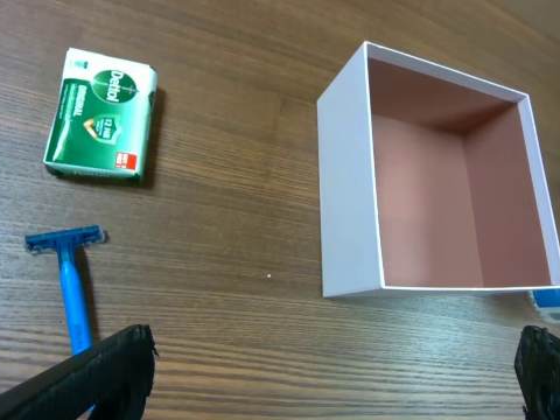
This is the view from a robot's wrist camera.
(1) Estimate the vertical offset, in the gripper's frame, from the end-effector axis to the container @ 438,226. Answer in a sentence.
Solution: The up/down move of the end effector in its own frame that lines it up with the container @ 438,226 is 11.7 centimetres down.
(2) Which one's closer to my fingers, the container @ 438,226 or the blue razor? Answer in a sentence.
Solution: Among the container @ 438,226 and the blue razor, the end effector's fingertips are closer to the blue razor.
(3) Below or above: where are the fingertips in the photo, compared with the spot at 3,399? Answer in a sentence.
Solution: In the photo, the fingertips are above the spot at 3,399.
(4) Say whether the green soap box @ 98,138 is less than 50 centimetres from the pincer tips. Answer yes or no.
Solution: yes
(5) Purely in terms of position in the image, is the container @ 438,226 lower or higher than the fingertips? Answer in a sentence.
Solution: The container @ 438,226 is higher in the image.
